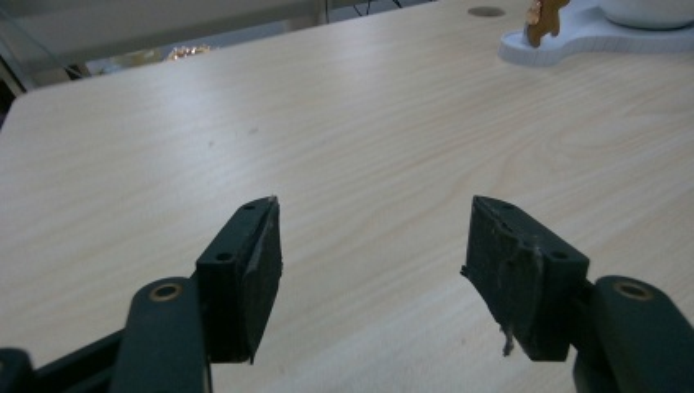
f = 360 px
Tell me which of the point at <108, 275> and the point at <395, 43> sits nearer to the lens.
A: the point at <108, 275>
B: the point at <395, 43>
A
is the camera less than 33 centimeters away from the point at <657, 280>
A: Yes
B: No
A
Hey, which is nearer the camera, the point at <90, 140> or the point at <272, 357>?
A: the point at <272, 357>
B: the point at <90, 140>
A
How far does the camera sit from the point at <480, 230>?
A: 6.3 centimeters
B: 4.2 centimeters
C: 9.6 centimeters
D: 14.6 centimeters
C
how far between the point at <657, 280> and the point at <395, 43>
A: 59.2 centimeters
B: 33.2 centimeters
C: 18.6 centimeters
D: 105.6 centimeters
B
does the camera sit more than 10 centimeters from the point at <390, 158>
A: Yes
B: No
A
